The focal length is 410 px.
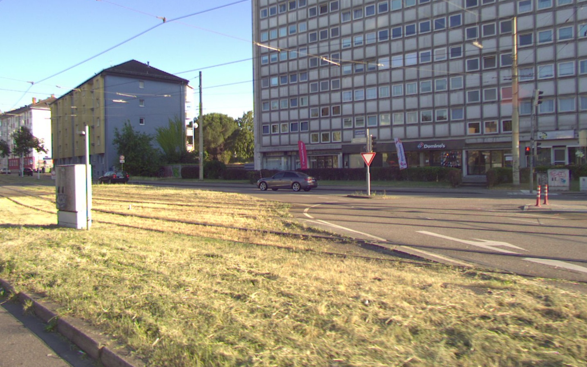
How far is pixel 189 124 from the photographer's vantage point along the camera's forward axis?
71484mm

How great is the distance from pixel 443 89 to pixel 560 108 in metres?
10.0

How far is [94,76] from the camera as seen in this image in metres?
61.7

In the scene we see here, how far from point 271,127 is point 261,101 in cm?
370

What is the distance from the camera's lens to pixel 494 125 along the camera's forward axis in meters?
39.1

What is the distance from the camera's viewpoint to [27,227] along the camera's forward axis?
10705 millimetres

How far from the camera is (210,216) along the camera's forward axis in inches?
557

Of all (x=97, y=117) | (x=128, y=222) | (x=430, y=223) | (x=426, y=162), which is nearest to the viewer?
(x=430, y=223)

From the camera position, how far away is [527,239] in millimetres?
9062

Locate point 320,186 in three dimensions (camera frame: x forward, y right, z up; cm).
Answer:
(2843, 185, -19)

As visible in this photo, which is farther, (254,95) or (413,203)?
(254,95)

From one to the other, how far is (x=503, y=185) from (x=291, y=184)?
15.1m

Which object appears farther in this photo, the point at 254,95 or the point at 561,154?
the point at 254,95

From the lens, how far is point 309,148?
48269 mm

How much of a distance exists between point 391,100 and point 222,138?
35373 millimetres

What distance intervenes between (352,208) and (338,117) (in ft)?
102

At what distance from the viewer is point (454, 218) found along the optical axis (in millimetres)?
12500

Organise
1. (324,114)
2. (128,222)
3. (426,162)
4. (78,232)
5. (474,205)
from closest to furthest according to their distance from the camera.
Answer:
(78,232)
(128,222)
(474,205)
(426,162)
(324,114)

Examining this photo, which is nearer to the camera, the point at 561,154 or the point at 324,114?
the point at 561,154

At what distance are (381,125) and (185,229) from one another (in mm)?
35104

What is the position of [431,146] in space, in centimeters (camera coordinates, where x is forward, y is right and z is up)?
(4028, 1365, 357)

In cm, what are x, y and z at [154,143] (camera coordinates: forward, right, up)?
(6360, -2194, 613)

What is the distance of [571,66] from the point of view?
3411 cm
